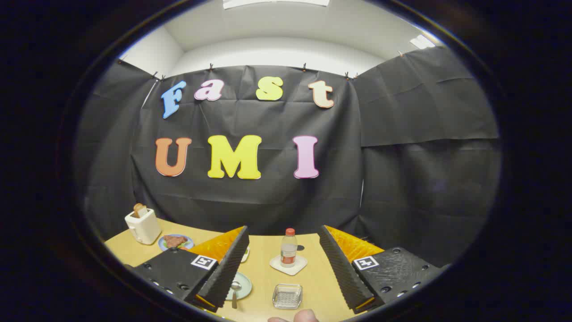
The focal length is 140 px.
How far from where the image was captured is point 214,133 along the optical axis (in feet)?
2.575

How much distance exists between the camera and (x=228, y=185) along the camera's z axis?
31.25 inches

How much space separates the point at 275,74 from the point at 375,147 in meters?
0.908

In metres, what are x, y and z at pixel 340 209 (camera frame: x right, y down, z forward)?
(0.345, 0.365, 0.903)

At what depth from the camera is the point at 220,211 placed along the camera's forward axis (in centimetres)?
77.4

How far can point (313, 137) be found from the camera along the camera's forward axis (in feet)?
2.915

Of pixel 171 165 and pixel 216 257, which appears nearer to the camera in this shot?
pixel 216 257

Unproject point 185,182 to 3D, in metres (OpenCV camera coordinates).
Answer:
(-0.670, 0.142, 0.732)

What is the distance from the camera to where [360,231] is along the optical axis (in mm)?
840

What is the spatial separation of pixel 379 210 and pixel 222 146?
1078 mm

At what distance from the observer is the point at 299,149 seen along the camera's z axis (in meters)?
0.875

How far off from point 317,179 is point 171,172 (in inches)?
38.52

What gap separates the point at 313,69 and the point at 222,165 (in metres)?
1.058

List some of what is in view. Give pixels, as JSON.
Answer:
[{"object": "pale round plate", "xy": [243, 286]}]

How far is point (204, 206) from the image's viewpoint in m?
0.753

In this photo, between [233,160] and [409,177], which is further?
[233,160]

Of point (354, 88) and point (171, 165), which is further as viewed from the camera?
point (354, 88)

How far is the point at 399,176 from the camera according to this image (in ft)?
2.101
